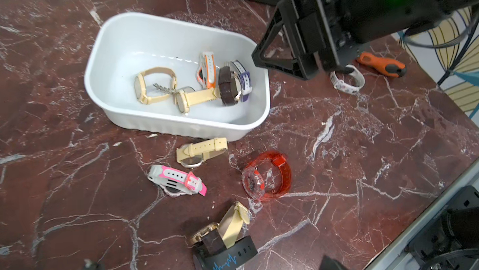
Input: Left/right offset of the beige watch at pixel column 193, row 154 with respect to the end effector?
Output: Left by 0.025 metres
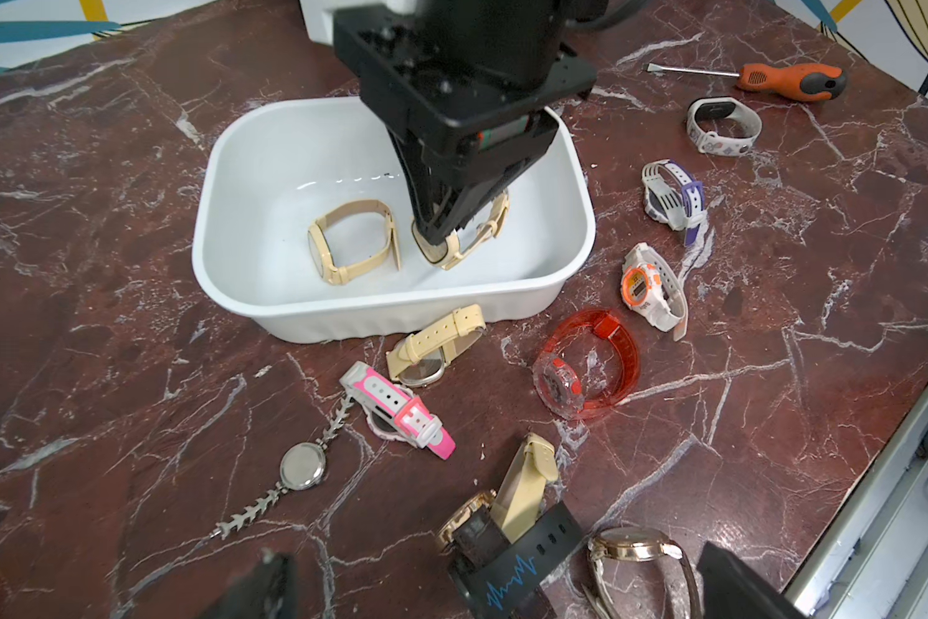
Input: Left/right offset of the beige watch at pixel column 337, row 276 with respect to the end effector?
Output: Left by 0.114 metres
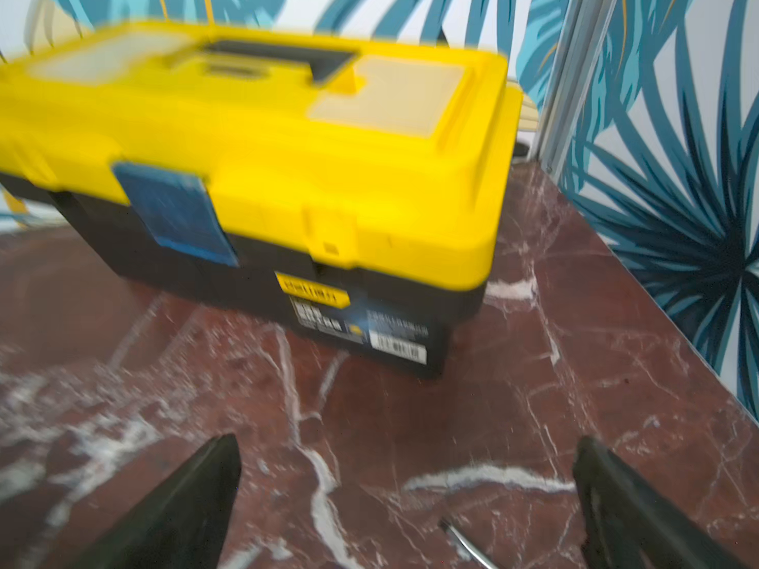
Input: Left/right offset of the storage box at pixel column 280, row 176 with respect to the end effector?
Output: Left by 0.060 metres
